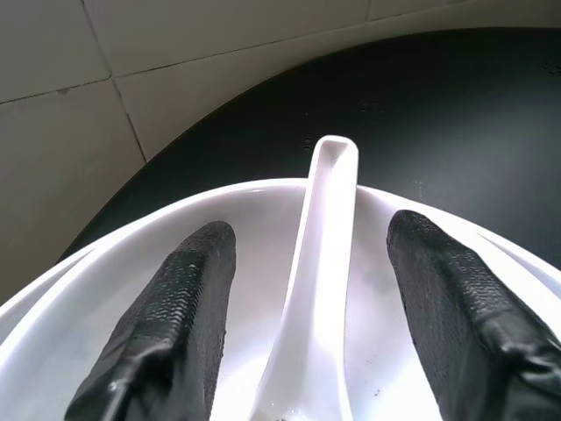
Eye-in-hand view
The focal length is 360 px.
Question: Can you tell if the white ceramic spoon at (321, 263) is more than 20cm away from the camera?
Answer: nope

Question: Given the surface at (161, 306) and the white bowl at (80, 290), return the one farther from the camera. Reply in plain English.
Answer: The white bowl at (80, 290) lies farther out.

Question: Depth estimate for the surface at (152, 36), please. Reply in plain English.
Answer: 21.9cm, roughly.

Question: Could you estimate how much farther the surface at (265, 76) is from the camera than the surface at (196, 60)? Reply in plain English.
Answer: Depth difference is 3.8cm.

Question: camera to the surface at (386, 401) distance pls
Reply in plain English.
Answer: Somewhere near 11.8cm.

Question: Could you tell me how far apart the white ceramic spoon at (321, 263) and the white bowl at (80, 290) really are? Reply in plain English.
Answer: Straight line: 7.5cm.

